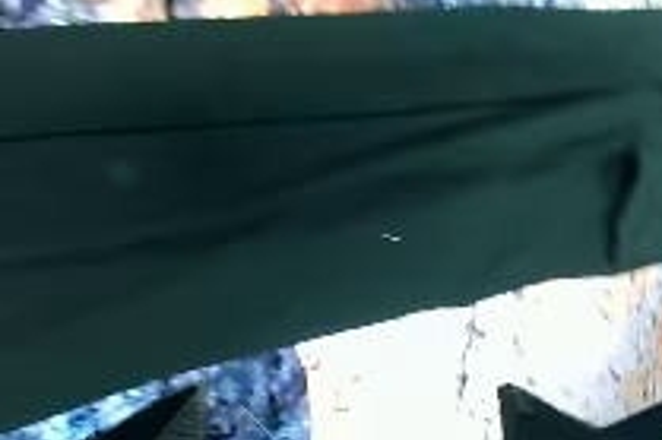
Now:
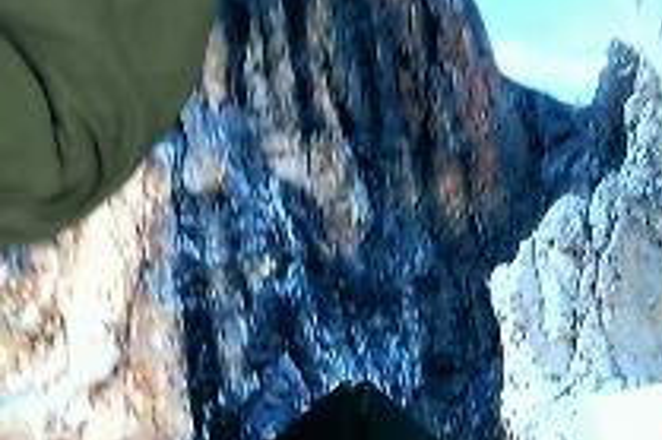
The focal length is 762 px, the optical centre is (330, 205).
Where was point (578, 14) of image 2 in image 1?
out of view
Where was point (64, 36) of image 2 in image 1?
out of view
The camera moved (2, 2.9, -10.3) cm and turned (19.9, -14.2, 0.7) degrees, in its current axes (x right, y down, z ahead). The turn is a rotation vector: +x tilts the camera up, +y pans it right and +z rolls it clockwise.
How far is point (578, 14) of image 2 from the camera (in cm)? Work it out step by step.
Same point in image 1: out of view, so can't triangulate
Depth ≈ 52.0 cm
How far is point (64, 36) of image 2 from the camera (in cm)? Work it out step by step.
Same point in image 1: out of view, so can't triangulate
Depth ≈ 40.0 cm
